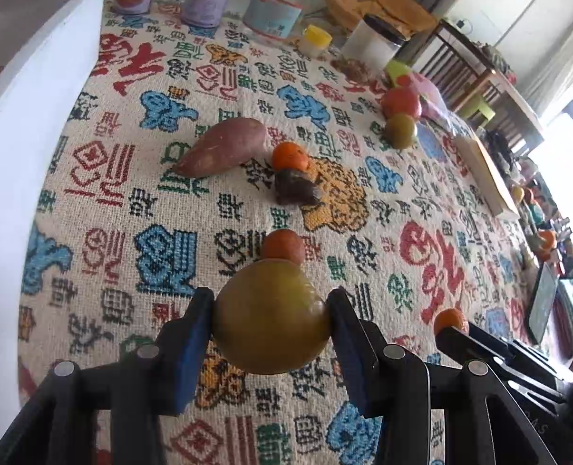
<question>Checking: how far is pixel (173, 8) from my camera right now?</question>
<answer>The camera is 0.351 meters from pixel (173, 8).</answer>
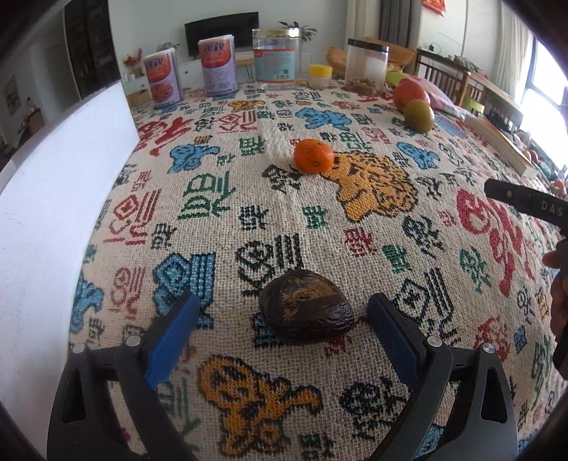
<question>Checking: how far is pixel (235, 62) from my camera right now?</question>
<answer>The camera is 0.301 meters from pixel (235, 62).</answer>
